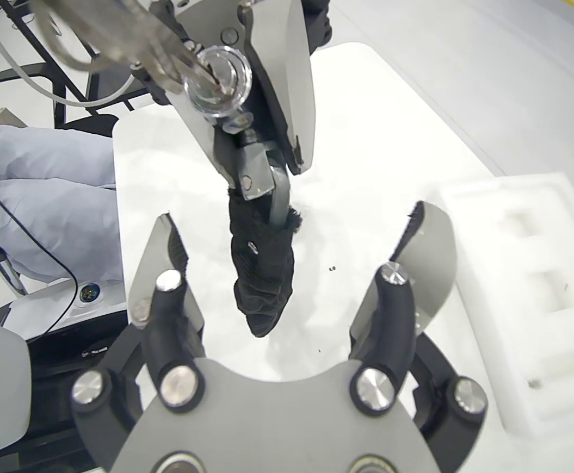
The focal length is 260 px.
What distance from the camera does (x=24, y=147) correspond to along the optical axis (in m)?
0.543

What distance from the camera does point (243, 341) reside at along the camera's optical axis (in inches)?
13.62

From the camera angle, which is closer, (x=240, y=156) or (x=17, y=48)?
(x=240, y=156)

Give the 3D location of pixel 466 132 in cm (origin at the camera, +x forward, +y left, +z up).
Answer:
(119.6, -87.2, 49.9)

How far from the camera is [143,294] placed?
3.54 inches

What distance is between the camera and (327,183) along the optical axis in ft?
1.396

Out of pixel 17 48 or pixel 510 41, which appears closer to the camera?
pixel 510 41

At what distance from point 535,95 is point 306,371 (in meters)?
1.865

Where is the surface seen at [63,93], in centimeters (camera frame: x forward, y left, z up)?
(68.0, 65.5, 41.4)

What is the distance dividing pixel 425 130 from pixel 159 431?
536mm

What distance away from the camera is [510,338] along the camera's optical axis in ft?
0.970

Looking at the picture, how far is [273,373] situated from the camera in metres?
0.330

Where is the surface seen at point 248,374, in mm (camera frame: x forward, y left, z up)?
(331, 50, -170)

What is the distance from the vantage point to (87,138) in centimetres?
58.5

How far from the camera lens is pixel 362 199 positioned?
41.0 cm

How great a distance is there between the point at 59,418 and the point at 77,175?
55.8 centimetres

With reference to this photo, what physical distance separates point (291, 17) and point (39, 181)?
2.354 ft

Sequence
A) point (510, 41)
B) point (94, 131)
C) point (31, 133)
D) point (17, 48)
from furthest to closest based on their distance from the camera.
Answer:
point (17, 48)
point (510, 41)
point (94, 131)
point (31, 133)

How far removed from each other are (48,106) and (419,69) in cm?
242.1

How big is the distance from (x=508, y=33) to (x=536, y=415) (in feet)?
7.498

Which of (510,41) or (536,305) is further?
(510,41)

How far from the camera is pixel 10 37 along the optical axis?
1.965m

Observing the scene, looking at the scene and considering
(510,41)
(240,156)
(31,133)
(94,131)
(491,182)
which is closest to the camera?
(240,156)
